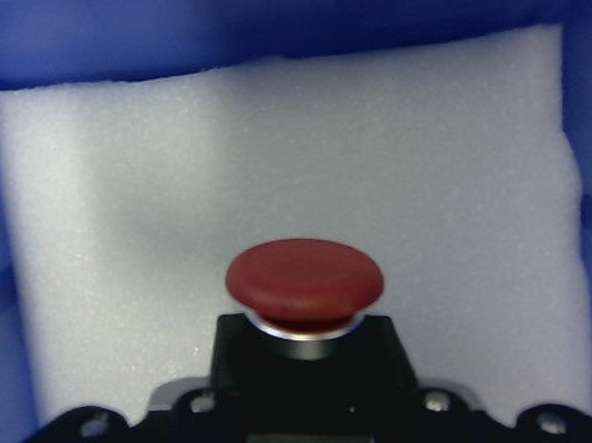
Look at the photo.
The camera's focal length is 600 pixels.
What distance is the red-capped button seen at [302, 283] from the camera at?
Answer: 13.2 centimeters
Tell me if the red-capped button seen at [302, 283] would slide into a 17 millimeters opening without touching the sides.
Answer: nope
